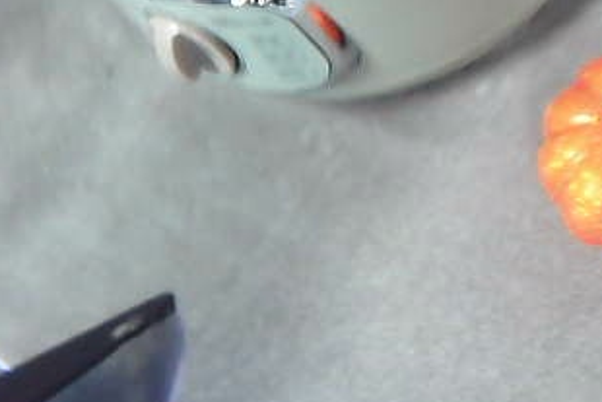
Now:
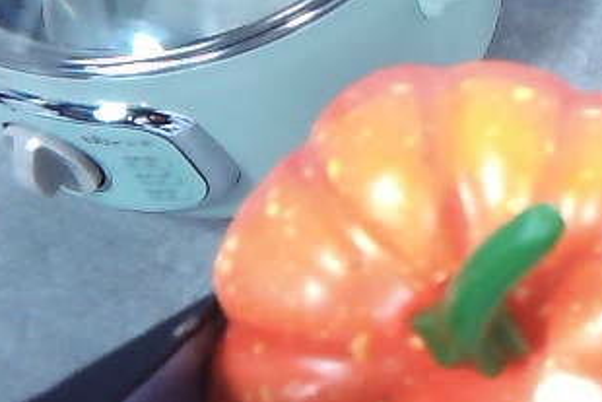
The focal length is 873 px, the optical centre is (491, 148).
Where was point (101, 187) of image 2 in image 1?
[237, 71]
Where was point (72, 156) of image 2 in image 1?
[207, 41]
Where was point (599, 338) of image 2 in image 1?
moved
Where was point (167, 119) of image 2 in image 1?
out of view
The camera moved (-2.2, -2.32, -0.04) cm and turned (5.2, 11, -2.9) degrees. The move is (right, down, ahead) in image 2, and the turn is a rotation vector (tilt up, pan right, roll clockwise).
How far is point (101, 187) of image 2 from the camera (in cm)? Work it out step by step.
In image 1: (237, 71)
Lens distortion: small
Without the rotation = (237, 71) rotated by (-5.2, -11, 2.9) degrees = (46, 130)
Disparity in y = 130 − 187 = -57 px
Pixels from centre = 130 − 148 = -18 px
Depth = (focal length × move down − pixels from centre × move ahead) / disparity = (873 × (-2.32) − (-18) × (-0.04)) / (-57) = (-2025.36 − 0.72) / (-57) = -2026.08 / (-57) = 35.5 cm
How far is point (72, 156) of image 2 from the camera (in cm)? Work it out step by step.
In image 1: (207, 41)
Lens distortion: small
Without the rotation = (207, 41) rotated by (-5.2, -11, 2.9) degrees = (14, 95)
Disparity in y = 95 − 156 = -61 px
Pixels from centre = 95 − 148 = -53 px
Depth = (focal length × move down − pixels from centre × move ahead) / disparity = (873 × (-2.32) − (-53) × (-0.04)) / (-61) = (-2025.36 − 2.12) / (-61) = -2027.48 / (-61) = 33.2 cm
